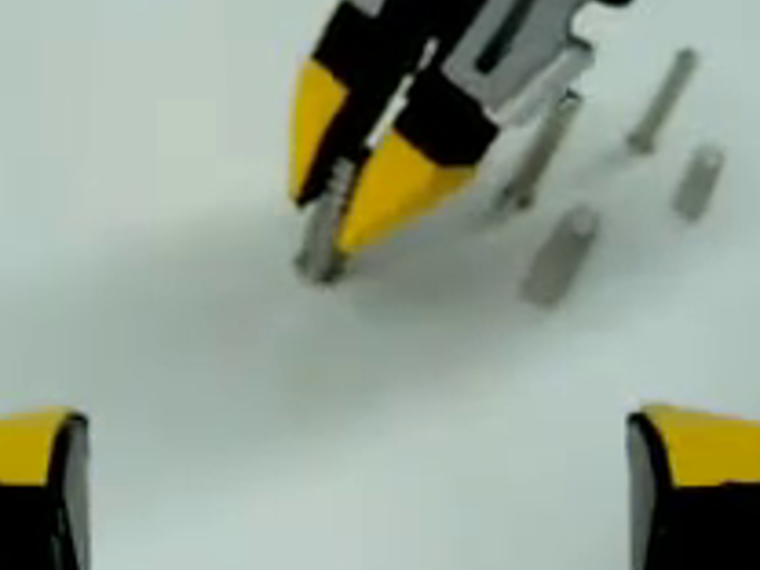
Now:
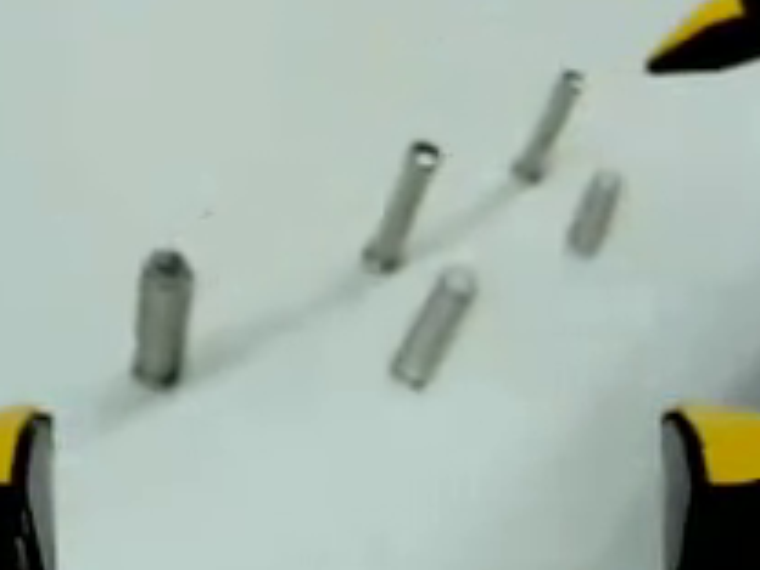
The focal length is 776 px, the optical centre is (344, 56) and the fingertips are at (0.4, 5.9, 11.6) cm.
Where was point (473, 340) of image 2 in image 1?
[590, 281]
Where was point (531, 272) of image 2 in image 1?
[642, 228]
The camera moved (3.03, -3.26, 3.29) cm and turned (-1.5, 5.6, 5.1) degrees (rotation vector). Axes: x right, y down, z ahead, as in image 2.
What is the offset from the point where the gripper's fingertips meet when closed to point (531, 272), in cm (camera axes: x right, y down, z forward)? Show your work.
Same point in image 1: (642, 228)
Lens distortion: large, but it mostly cancels out here
With the camera's turn undone = (642, 228) rotated by (1.5, -5.6, -5.1) degrees = (569, 179)
Disparity in y = 179 - 272 = -93 px
Pixels from centre = 179 - 56 = 123 px
Depth = (focal length * move down - pixels from centre * move ahead) / disparity = (776 * (-3.26) - 123 * 3.29) / (-93) = (-2529.76 - 404.67) / (-93) = -2934.43 / (-93) = 31.6 cm
Right of the camera ≈ 8.0 cm
Down from the camera ≈ 9.2 cm
Offset = (right, down, depth) - fingertips = (8.0, 9.2, 31.6) - (0.4, 5.9, 11.6) = (7.6, 3.3, 20.0) cm
Would closing now pinch that exact spot? no
